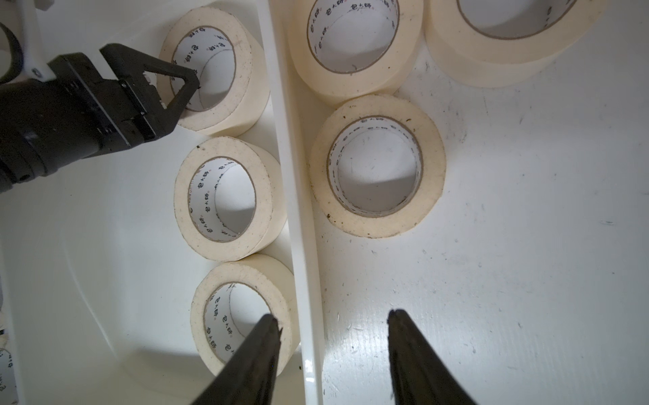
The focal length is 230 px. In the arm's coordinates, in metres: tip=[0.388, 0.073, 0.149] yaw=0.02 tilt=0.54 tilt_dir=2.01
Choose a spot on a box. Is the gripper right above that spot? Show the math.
Box: pixel (310, 304)
Spot straight below the gripper: (360, 256)
Error right in the image: about -0.024 m
Error up in the image: about -0.014 m
Image right, in the arm's axes = (cos(yaw), sin(yaw)) = (cos(0.02), sin(0.02)) = (1.000, 0.020)
Image up, in the arm's axes = (-sin(yaw), cos(yaw)) = (-0.020, 1.000)
Move = error right * image right + error up * image up = -0.024 * (1.000, 0.020) + (-0.014) * (-0.020, 1.000) = (-0.024, -0.014) m
New position = tip + move = (0.388, 0.073) + (-0.024, -0.014) = (0.364, 0.059) m
Length of the move = sqrt((-0.024)^2 + (-0.014)^2) = 0.028 m
Lined up (within 0.02 m)? 0.028 >= 0.02, so no
